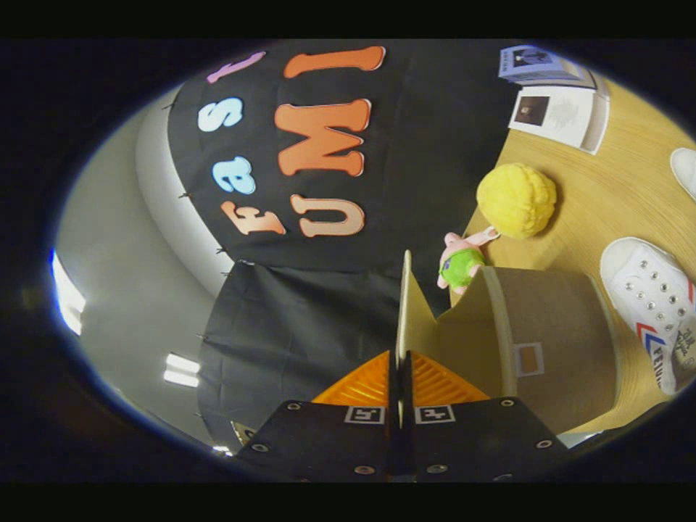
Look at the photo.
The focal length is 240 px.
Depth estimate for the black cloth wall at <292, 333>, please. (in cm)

111.5 cm

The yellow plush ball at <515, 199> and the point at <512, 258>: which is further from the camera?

the point at <512, 258>

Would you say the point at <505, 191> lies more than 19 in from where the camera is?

no

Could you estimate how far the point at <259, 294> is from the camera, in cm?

126.4 cm

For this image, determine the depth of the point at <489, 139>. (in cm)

57.5 cm

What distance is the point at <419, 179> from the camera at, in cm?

77.2 cm

